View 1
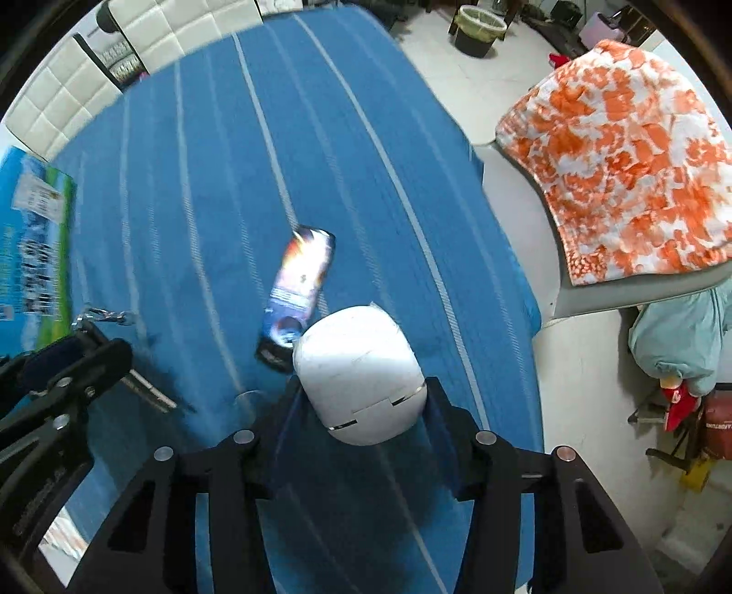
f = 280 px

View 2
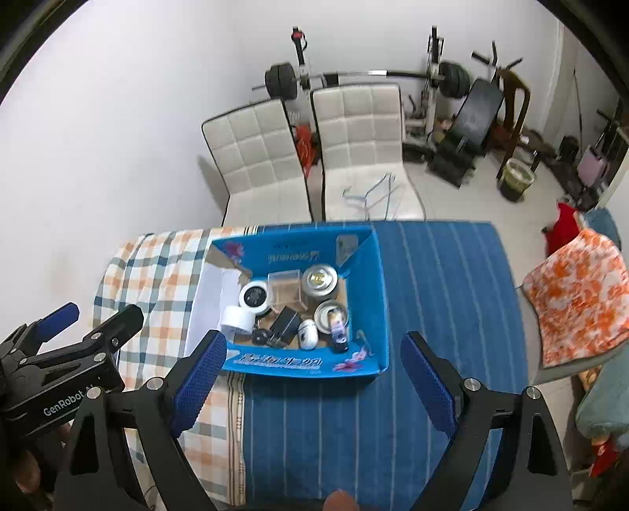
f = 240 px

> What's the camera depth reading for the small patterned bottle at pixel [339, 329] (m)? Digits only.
0.41
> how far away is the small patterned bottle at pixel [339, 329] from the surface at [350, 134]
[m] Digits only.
0.92
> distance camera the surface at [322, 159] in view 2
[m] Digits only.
1.07
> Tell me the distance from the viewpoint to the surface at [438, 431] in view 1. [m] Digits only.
0.09
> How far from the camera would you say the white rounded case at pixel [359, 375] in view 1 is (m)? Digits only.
0.10
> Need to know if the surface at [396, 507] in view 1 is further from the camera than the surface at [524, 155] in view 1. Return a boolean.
False
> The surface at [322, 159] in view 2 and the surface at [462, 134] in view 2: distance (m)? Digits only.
1.10
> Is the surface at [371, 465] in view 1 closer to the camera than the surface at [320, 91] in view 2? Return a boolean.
True
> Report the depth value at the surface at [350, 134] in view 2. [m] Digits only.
0.97
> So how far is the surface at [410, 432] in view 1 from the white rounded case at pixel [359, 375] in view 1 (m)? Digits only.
0.08
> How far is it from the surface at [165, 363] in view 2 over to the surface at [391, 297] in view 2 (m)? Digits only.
0.54
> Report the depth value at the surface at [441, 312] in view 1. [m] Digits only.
0.16
